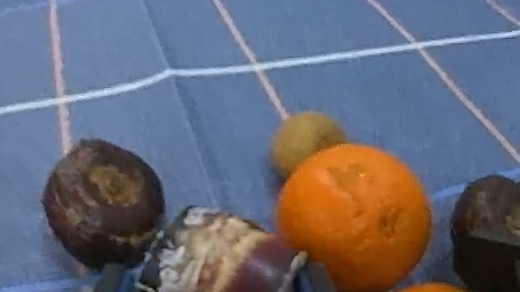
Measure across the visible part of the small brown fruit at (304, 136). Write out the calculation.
True span ~ 2.6 cm
Edges: (270, 159), (333, 118)
Span in pixels = sqrt((333 - 270)**2 + (159 - 118)**2) = 75 px
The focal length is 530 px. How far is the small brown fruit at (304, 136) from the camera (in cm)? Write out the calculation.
Distance from the camera = focal length * true span / span in pixels = 530 * 2.6 / 75 = 18.4 cm
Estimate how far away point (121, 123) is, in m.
0.207
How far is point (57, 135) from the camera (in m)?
0.202
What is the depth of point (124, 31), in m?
0.258
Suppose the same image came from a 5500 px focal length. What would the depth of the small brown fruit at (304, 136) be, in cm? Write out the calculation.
Distance from the camera = focal length * true span / span in pixels = 5500 * 2.6 / 75 = 190.7 cm
